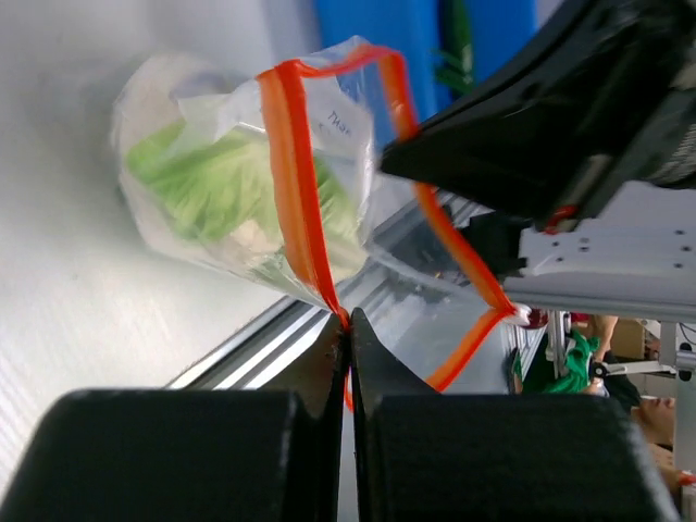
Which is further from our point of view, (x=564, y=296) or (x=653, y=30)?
(x=564, y=296)

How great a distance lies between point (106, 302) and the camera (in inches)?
10.59

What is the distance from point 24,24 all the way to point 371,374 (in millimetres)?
276

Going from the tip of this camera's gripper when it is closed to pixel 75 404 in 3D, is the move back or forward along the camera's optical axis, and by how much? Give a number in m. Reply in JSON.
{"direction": "back", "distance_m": 0.116}

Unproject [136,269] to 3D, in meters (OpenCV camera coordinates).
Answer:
(-0.144, 0.007, 0.284)

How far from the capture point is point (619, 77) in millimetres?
152

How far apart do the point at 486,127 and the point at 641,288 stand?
0.74 metres

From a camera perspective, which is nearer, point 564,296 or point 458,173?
point 458,173

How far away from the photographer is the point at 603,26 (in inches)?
5.81

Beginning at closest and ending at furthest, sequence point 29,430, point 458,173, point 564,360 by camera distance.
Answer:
point 458,173 → point 29,430 → point 564,360

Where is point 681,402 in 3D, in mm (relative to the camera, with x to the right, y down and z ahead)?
(751, 328, 939)

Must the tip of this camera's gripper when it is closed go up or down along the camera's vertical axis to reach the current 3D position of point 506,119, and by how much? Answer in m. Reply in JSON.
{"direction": "up", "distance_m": 0.078}

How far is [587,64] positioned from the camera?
0.504 feet

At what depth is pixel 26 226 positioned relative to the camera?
9.20 inches

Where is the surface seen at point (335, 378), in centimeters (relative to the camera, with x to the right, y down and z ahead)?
(-0.3, 2.5, 8.8)

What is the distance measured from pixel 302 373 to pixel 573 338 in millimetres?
1573

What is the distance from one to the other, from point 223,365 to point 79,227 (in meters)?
0.15

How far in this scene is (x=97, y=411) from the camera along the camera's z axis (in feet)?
0.11

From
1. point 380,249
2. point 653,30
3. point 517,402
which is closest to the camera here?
point 517,402

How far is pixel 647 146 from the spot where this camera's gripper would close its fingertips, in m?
0.13

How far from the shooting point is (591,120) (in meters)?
0.16

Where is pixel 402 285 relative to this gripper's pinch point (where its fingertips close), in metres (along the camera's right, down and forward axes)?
(0.073, 0.018, 0.417)

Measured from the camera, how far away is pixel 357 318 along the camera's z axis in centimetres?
13.1

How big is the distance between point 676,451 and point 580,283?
499 millimetres

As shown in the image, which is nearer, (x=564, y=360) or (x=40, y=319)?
(x=40, y=319)

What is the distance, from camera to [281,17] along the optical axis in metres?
0.38
